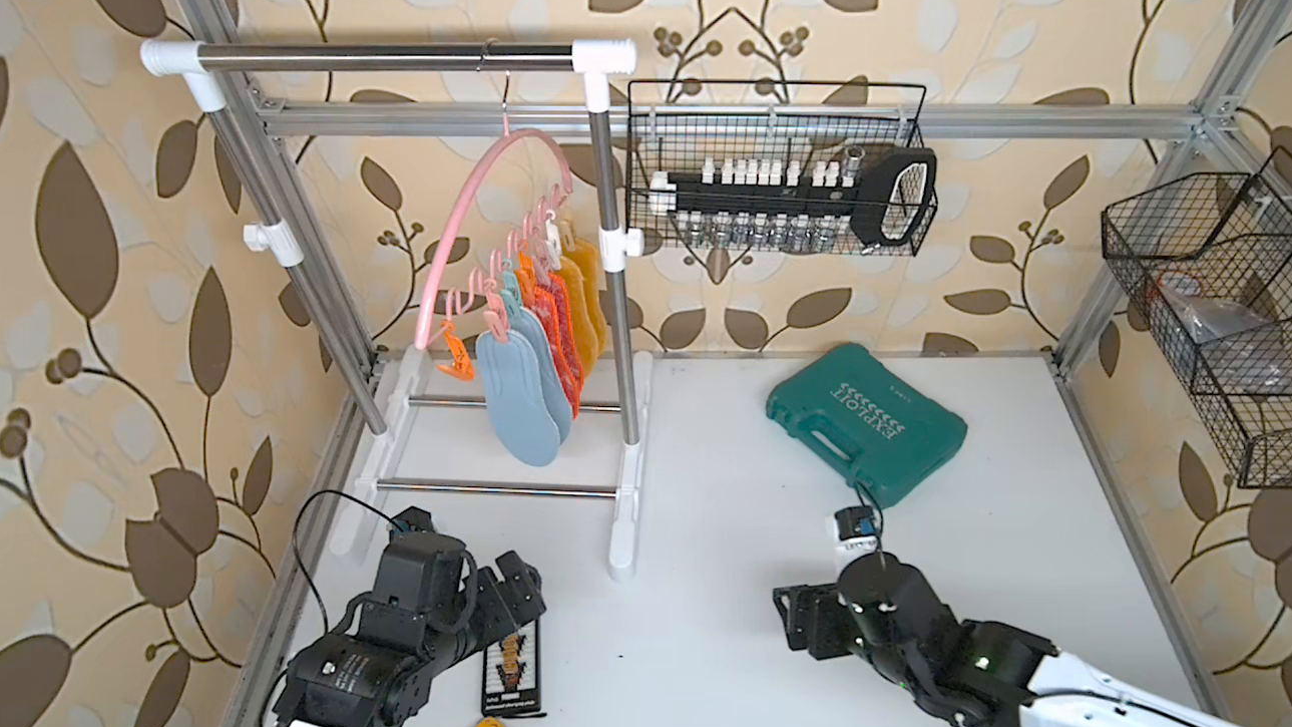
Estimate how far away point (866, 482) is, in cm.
101.4
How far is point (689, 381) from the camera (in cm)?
118.7
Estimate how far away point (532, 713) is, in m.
0.87
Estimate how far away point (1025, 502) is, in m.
1.04
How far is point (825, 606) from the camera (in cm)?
70.8
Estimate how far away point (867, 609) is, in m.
0.60
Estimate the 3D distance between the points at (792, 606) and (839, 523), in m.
0.09
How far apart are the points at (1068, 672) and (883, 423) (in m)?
0.55
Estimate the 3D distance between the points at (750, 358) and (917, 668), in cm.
72.5
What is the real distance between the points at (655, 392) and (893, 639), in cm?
65.9
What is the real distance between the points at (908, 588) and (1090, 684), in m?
0.14
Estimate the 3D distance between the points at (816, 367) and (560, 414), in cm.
44.7
